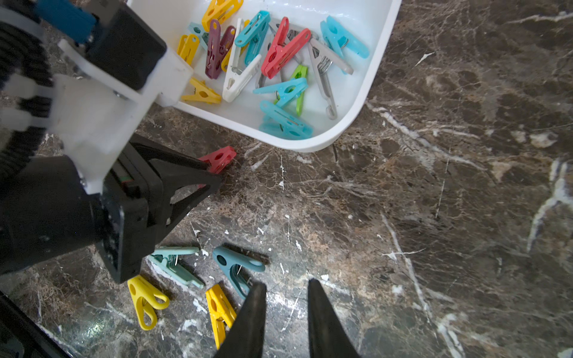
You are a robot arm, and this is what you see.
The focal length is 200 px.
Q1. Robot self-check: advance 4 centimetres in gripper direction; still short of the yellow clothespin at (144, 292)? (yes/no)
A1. Yes.

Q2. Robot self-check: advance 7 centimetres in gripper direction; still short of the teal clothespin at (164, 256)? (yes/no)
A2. Yes.

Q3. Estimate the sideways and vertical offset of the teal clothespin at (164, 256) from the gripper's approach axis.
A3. Left by 13.4 centimetres; down by 8.2 centimetres.

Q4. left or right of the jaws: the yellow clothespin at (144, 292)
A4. Left.

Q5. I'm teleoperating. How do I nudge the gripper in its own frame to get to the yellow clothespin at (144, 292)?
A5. Left by 15.7 centimetres; down by 11.6 centimetres; forward by 8.1 centimetres.

